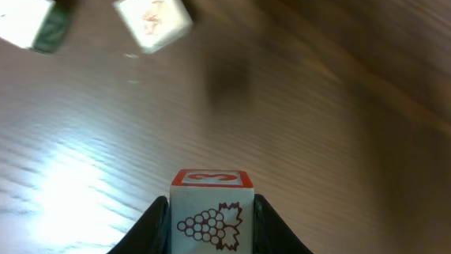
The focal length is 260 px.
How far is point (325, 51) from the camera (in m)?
0.203
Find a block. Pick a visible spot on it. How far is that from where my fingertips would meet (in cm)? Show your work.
Where the fingertips would meet: at (205, 218), depth ≈ 9.5 cm
Block: at (211, 193), depth ≈ 8.5 cm
Forward = object depth - fingertip depth = 8.5 - 9.5 = -1.0 cm
Right of the fingertips ≈ 0.2 cm
Down from the fingertips ≈ -1.2 cm
Distance = √(forward² + right² + down²) = √((-1.0)² + 0.2² + (-1.2)²) = 1.6 cm
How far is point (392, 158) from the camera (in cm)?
22.6
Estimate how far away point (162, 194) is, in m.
0.197
